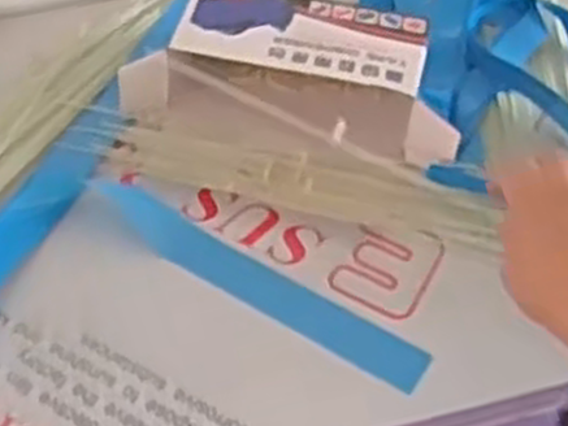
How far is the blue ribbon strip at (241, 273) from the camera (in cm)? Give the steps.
Edge pixels: (94, 189), (422, 377)
Actual size ≈ 29.0 cm
Size in pixels = √((422 − 94)² + (377 − 189)²) = 378 px
Focal length ≈ 1030 px
Depth = focal length × actual size / size in pixels = 1030 × 29.0 / 378 = 79.0 cm
